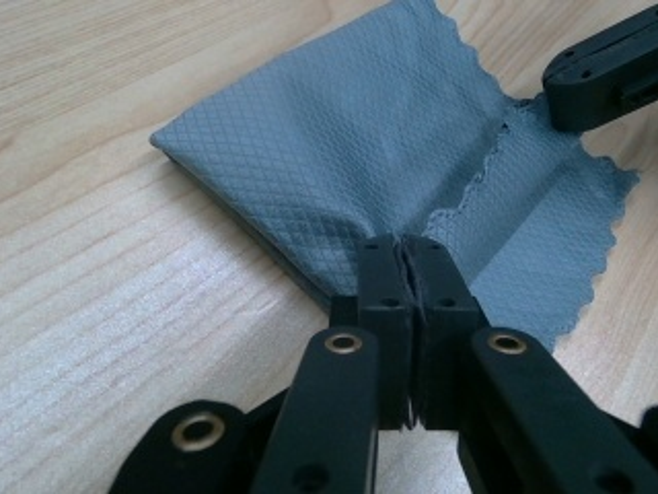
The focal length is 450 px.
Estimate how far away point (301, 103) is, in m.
0.12
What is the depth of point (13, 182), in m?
0.12
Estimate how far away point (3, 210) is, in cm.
11.6
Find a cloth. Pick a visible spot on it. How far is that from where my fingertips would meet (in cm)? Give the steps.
Where the fingertips would meet: at (394, 273), depth ≈ 11.2 cm
Cloth: at (367, 140), depth ≈ 12.6 cm
Forward = object depth - fingertip depth = 12.6 - 11.2 = 1.4 cm
Right of the fingertips ≈ -0.6 cm
Down from the fingertips ≈ -3.7 cm
Distance = √(forward² + right² + down²) = √(1.4² + (-0.6)² + (-3.7)²) = 4.0 cm
